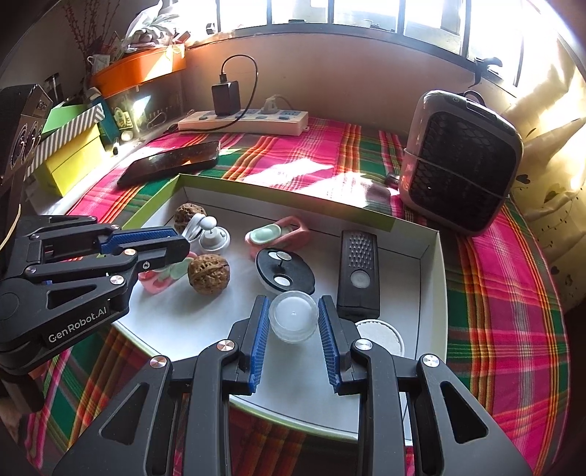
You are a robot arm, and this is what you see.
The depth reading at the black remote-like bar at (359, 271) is 0.14 meters.
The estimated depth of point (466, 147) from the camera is 0.14 meters.
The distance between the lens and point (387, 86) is 0.33 meters.
